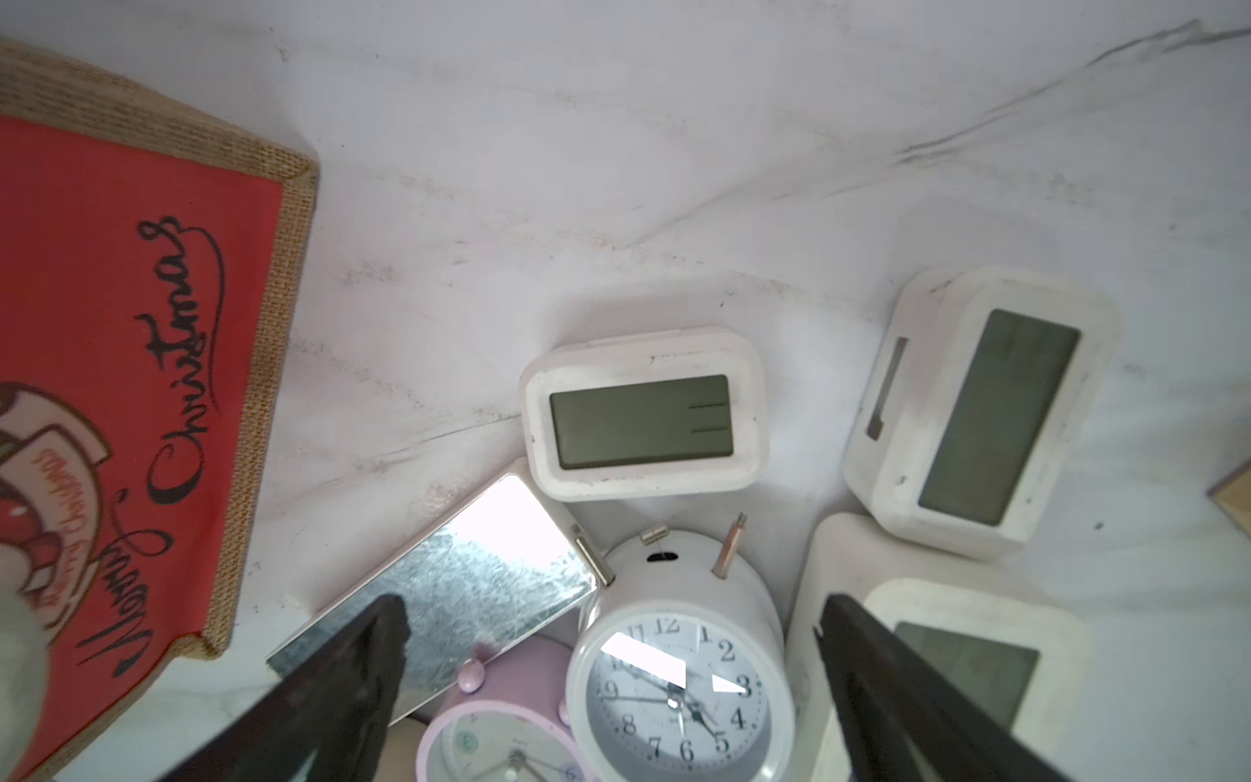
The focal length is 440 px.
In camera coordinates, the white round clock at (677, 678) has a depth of 16.5 cm.
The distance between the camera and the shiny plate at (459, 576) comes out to 18.6 cm.
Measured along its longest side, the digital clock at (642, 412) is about 8.8 cm.
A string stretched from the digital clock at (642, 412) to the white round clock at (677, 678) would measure 9.5 cm.
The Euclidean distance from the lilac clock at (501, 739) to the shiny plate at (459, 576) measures 7.6 cm.
